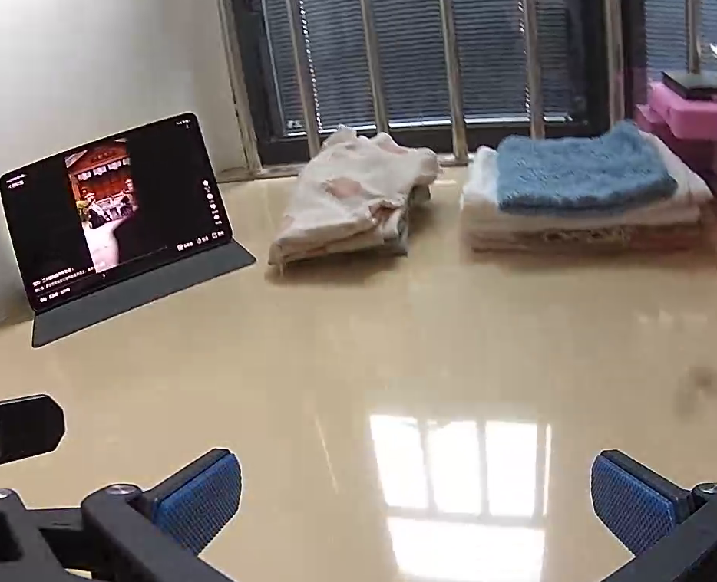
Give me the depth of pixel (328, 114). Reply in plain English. The camera's distance to pixel (328, 114) comes out to 1051 mm.
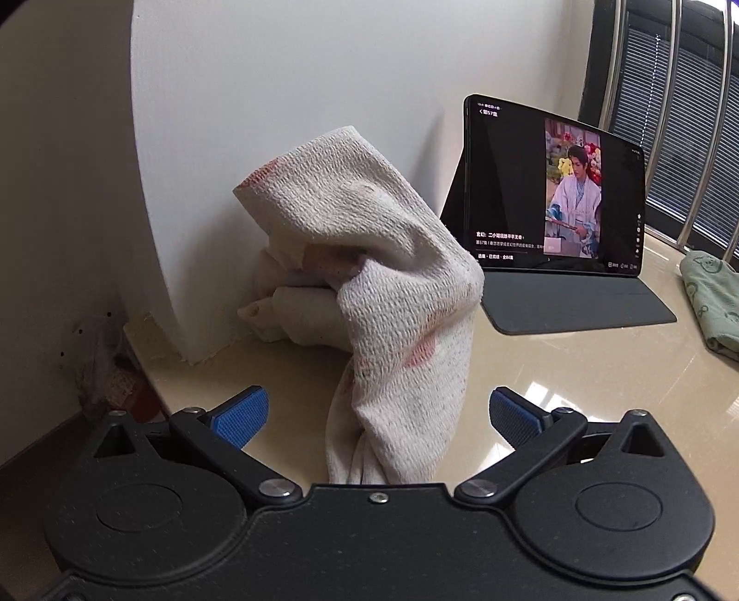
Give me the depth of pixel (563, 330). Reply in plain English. The camera's distance to pixel (563, 330) comes out to 293 mm.
